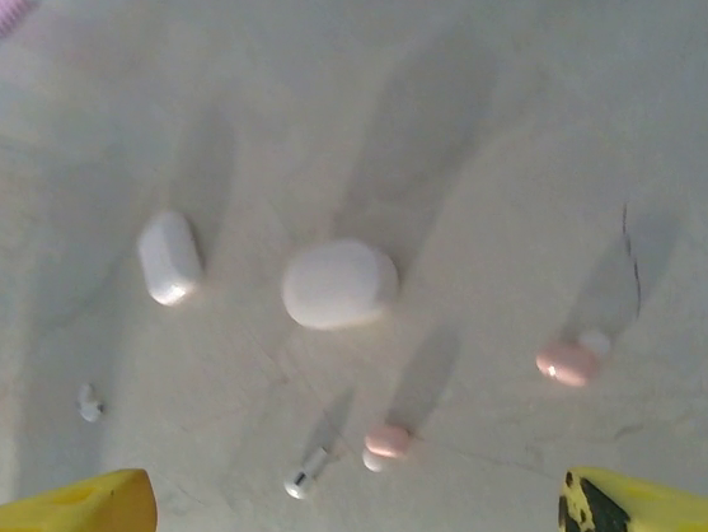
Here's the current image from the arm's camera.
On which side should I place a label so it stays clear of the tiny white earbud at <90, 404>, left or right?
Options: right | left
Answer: right
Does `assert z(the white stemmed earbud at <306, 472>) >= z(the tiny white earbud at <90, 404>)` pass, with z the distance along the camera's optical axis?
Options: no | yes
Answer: no
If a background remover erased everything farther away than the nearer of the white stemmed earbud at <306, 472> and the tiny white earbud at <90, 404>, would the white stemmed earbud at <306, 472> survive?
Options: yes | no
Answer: yes
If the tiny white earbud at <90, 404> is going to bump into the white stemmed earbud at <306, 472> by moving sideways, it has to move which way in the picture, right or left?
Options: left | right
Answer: right
